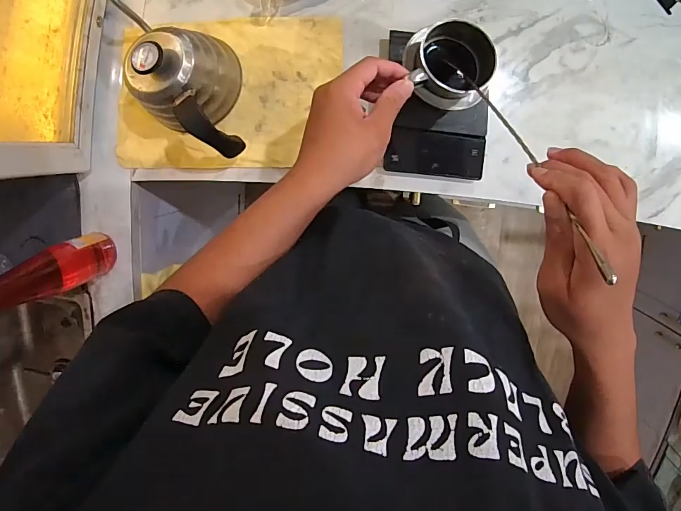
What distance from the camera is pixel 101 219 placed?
1.832 feet

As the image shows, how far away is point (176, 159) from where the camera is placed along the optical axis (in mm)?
542

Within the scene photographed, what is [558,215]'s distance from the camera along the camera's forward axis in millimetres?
248

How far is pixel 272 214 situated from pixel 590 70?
20.32 inches

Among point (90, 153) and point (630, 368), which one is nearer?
point (630, 368)

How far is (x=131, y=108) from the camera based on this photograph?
526 millimetres

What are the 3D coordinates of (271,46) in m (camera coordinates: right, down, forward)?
(-0.086, -0.273, 0.513)

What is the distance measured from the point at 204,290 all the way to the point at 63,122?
32.9 centimetres

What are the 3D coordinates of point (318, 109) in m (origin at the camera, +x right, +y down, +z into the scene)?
(-0.018, -0.129, 0.367)

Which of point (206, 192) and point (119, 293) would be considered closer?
point (119, 293)

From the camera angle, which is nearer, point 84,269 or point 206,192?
point 84,269

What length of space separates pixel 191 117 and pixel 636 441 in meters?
0.537

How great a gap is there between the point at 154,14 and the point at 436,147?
0.430m

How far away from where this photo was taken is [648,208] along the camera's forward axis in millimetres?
545

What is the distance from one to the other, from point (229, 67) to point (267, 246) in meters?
0.267

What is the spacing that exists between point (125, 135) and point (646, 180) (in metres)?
0.770

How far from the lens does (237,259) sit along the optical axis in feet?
1.155

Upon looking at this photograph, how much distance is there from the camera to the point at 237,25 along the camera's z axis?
1.658ft

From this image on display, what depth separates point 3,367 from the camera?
70.7 cm

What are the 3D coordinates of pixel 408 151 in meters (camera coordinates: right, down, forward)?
(0.086, -0.131, 0.532)

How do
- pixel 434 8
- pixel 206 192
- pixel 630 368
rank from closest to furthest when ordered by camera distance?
pixel 630 368 < pixel 434 8 < pixel 206 192

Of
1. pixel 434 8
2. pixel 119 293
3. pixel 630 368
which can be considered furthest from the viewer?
pixel 119 293

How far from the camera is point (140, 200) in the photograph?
58.4 cm
